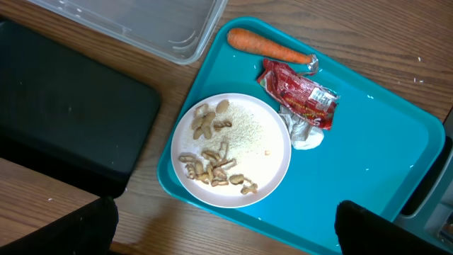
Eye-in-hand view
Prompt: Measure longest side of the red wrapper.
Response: around 0.118 m

